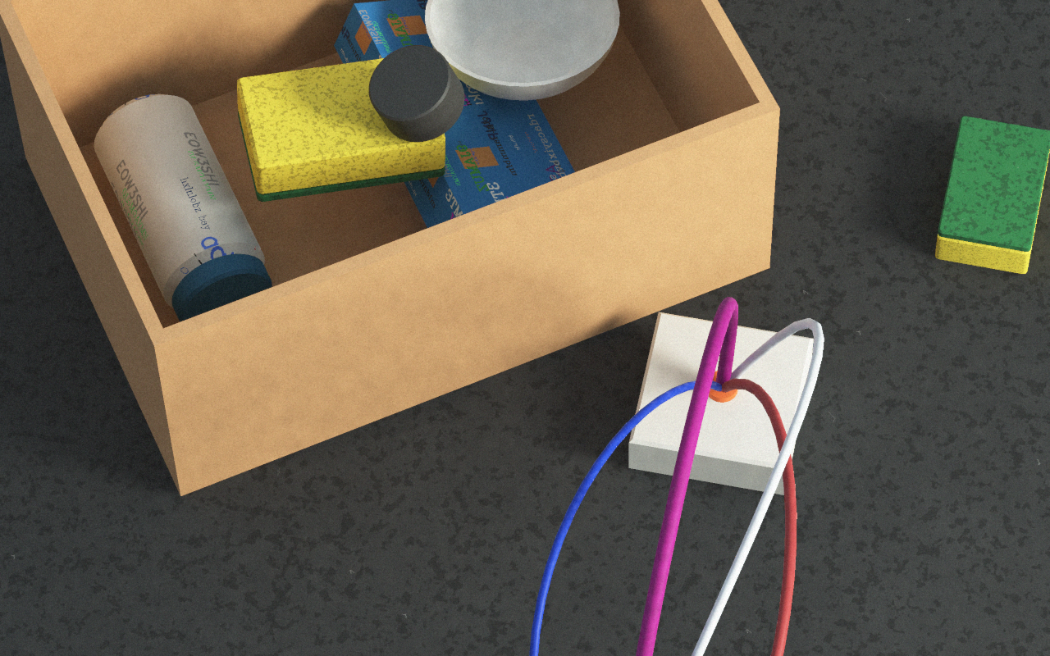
Q1. What distance separates the jar at (x=180, y=205) from the camera? In meters, please.
A1. 2.47

Q2. Is the cylinder at (x=417, y=93) nearer than 4 meters to the camera or not?
A2. Yes

Q3. Quick one: depth of the sponge at (x=325, y=134)? In meters, please.
A3. 2.44

Q4. For this image, is the bowl at (x=522, y=43) less than 6 meters away from the camera?
A4. Yes

Q5. Kindly provide the distance between the bowl at (x=522, y=43) and the cylinder at (x=417, y=93). In meters, please.
A5. 0.15

Q6. The surface at (x=11, y=85) closer than 4 meters to the lens?
A6. Yes

